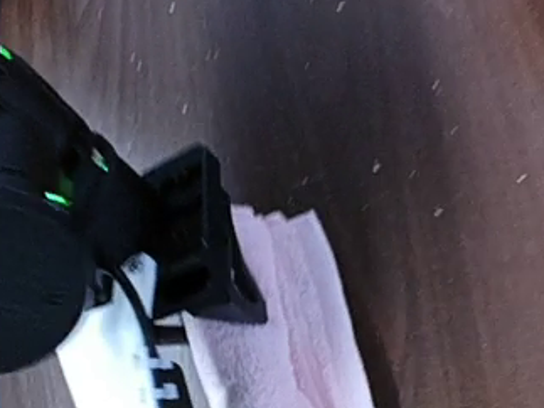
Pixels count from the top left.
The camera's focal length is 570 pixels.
The point at (236, 169) sits 36.8 centimetres from the camera.
The point at (408, 71) sits 36.5 centimetres from the camera.
The point at (450, 327) sits 31.9 centimetres from the camera.
The point at (265, 155) sits 36.7 centimetres from the camera.
